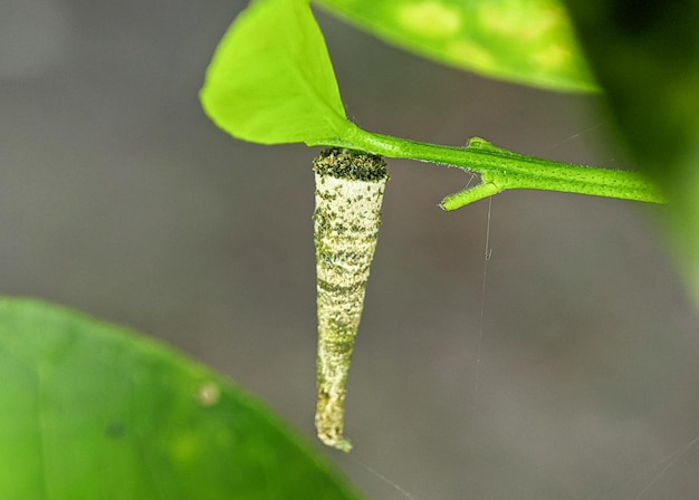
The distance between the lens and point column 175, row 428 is 2.4 inches.
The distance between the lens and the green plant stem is 1.9 inches.
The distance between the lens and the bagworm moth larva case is 2.5 inches.
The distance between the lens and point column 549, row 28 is 2.5 inches.
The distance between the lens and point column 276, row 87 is 1.8 inches.
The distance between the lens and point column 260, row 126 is 1.9 inches.
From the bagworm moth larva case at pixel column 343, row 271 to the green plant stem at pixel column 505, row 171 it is 0.7 inches.
